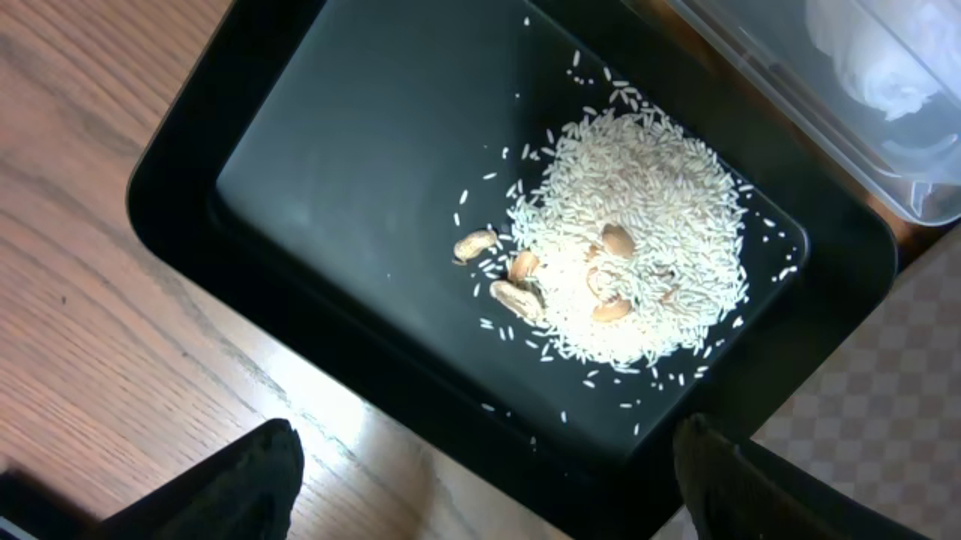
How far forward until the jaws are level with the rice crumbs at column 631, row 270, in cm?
Approx. 13.6 centimetres.

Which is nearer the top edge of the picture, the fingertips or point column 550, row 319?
Point column 550, row 319.

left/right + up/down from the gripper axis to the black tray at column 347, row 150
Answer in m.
Left: 0.063 metres; up: 0.023 metres.

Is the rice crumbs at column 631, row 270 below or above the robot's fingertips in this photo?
Above.

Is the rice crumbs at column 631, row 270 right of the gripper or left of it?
Right.

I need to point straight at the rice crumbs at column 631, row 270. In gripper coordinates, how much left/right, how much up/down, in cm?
Right: 7.0 centimetres; down: 2.8 centimetres.

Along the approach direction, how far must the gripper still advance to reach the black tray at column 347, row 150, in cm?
Approx. 15.7 centimetres.

